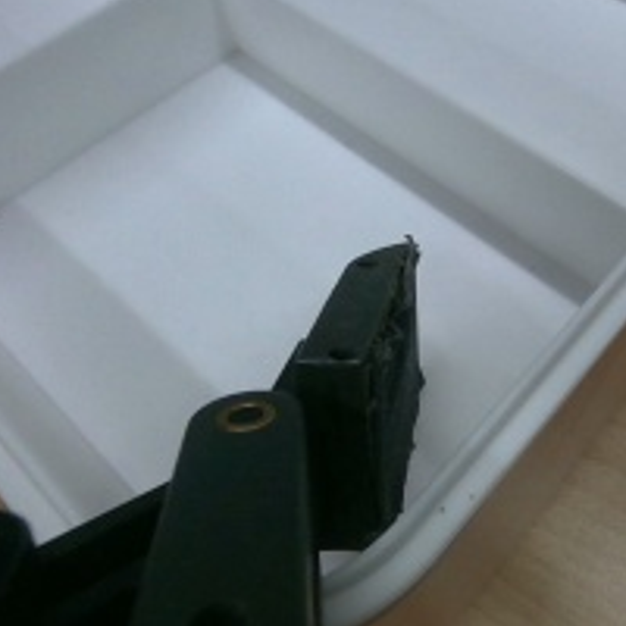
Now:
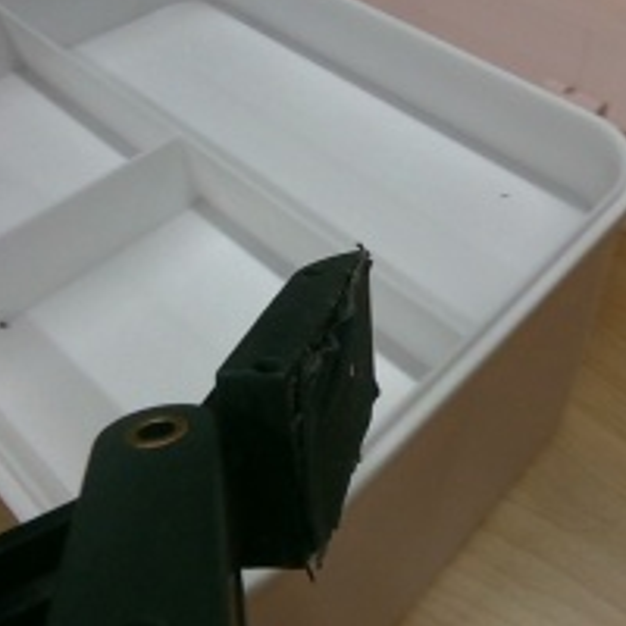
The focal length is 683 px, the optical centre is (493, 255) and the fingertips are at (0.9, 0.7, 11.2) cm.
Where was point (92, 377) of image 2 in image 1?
[113, 286]
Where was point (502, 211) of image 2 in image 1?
out of view
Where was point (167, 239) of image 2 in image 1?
[197, 103]
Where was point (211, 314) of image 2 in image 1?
[267, 202]
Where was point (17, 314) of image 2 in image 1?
[5, 201]
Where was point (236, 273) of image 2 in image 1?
[296, 150]
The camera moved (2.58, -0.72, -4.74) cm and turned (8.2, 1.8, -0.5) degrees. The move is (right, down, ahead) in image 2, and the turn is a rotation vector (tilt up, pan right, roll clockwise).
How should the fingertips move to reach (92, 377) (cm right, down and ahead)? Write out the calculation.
In image 1: (113, 286)
Lens distortion: small, but there's too little parallax to triangulate reliably
Depth by eye ≈ 16.0 cm
Right of the camera = (x − centre x) × depth ÷ focal length = (92 − 493) × 16.0 ÷ 683 = -9.4 cm
Down from the camera = (y − centre y) × depth ÷ focal length = (377 − 255) × 16.0 ÷ 683 = 2.9 cm
Offset = (right, down, depth) − fingertips = (-9.4, 2.9, 16.0) − (0.9, 0.7, 11.2) = (-10.3, 2.2, 4.8) cm
Would the fingertips close on that exact spot? no
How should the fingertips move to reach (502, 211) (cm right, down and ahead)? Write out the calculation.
In image 1: out of view, so can't triangulate
Depth by eye ≈ 20.1 cm
Right of the camera = (x − centre x) × depth ÷ focal length = (502 − 493) × 20.1 ÷ 683 = 0.3 cm
Down from the camera = (y − centre y) × depth ÷ focal length = (211 − 255) × 20.1 ÷ 683 = -1.3 cm
Offset = (right, down, depth) − fingertips = (0.3, -1.3, 20.1) − (0.9, 0.7, 11.2) = (-0.6, -2.0, 8.9) cm
Would the fingertips close on that exact spot? no
